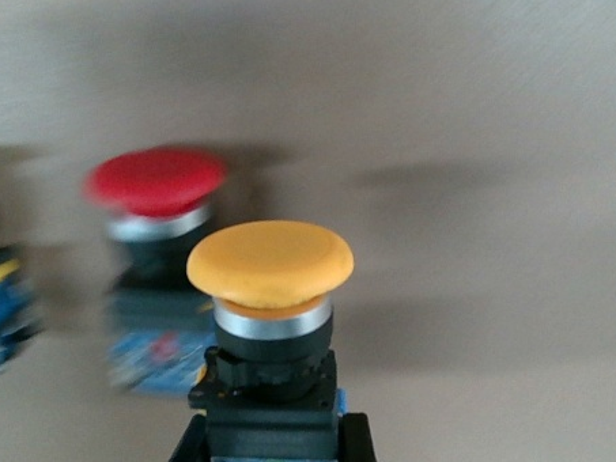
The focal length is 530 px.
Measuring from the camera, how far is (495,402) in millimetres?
198

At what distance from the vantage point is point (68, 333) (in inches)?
8.48

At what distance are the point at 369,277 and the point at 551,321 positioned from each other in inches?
2.56

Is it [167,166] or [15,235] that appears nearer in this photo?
[167,166]

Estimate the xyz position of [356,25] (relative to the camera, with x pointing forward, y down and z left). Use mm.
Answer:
(153, -59, -14)

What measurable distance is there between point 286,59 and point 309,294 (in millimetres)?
77

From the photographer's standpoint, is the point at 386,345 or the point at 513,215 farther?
the point at 386,345

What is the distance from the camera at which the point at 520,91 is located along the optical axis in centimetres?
15.3

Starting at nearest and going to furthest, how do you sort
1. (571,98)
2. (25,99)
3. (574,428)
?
(571,98) < (25,99) < (574,428)

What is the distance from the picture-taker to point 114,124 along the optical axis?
0.176 m

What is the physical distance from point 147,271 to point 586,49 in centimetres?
14.4

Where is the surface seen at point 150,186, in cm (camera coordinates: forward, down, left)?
(15.2, -1.3, 4.5)

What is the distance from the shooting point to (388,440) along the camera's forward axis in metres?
0.213

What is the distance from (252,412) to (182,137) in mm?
93

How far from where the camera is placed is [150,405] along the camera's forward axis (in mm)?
225

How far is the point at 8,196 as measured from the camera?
7.60 inches

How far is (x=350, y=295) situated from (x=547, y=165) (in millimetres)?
78

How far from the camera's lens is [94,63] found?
0.553ft

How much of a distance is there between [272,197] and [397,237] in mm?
44

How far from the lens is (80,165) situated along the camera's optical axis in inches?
7.24

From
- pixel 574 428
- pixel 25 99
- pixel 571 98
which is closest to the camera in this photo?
pixel 571 98

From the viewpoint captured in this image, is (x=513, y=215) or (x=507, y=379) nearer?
(x=513, y=215)

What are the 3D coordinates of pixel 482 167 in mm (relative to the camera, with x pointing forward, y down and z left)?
(163, -20, -54)
